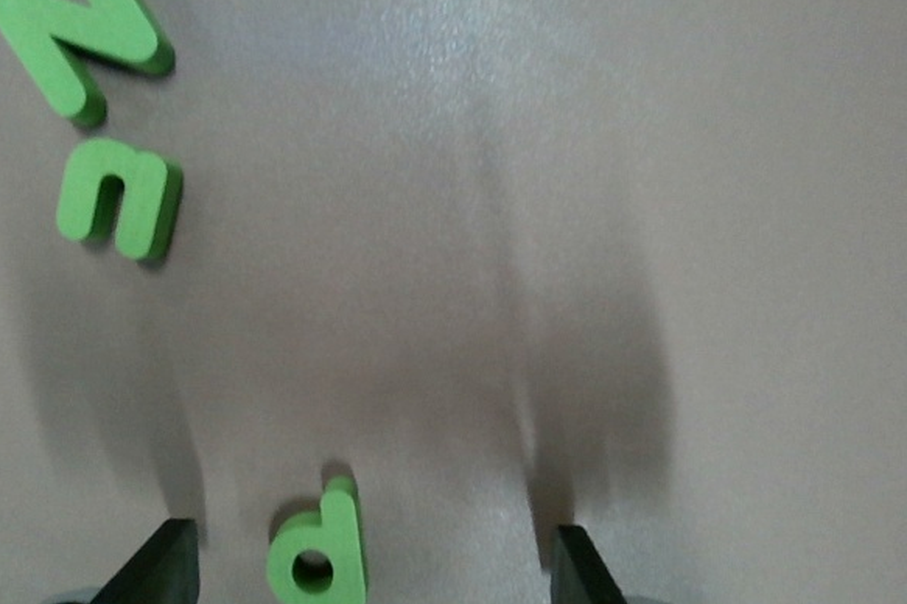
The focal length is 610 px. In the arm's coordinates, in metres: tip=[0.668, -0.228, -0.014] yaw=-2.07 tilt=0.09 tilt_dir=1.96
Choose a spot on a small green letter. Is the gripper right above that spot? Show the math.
Small green letter: pixel (307, 587)
Spot straight below the gripper: (376, 553)
Gap right in the image ≈ -0.016 m
Gap up in the image ≈ -0.001 m
Image right, in the arm's axes = (cos(yaw), sin(yaw)) = (cos(-2.07), sin(-2.07)) = (-0.479, -0.878)
Image up, in the arm's axes = (-sin(yaw), cos(yaw)) = (0.878, -0.479)
Move = gap right × image right + gap up × image up = -0.016 × (-0.479, -0.878) + (-0.001) × (0.878, -0.479) = (0.007, 0.015) m
Goal = tip + move = (0.668, -0.228) + (0.007, 0.015) = (0.675, -0.213) m
Distance to move = √(0.007² + 0.015²) = 0.017 m
Lined up (within 0.02 m)? 0.017 < 0.02, so yes
